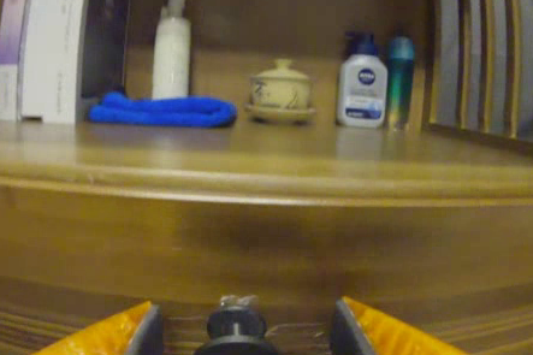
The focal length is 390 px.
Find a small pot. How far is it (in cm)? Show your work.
Position in the image: (279, 86)
Endpoints: (250, 84), (311, 84)
Apparent span = 311 - 250 = 61 px
Actual span ≈ 6.8 cm
Distance from the camera = focal length × actual span / apparent span = 390 × 6.8 / 61 = 43.5 cm
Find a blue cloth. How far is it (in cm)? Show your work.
Position in the image: (194, 110)
Endpoints: (94, 106), (235, 114)
Apparent span = √((235 - 94)² + (114 - 106)²) = 141 px
Actual span ≈ 14.0 cm
Distance from the camera = focal length × actual span / apparent span = 390 × 14.0 / 141 = 38.7 cm
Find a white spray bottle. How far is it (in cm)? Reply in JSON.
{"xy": [172, 37], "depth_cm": 44.4}
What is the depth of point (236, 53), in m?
0.496
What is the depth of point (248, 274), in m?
0.160
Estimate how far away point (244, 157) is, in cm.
21.8
